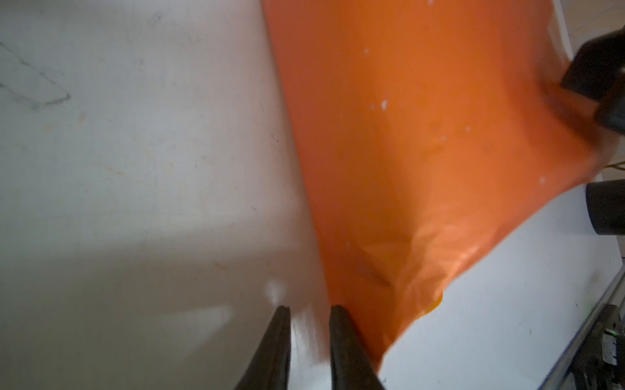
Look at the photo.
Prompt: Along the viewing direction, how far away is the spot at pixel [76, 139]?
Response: 8.0 centimetres

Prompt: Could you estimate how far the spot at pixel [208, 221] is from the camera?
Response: 9.8 centimetres

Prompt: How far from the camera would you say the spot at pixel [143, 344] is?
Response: 8.5 centimetres

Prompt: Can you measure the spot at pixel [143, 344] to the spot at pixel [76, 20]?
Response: 12.1 centimetres

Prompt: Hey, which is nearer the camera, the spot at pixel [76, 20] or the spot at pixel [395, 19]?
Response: the spot at pixel [395, 19]

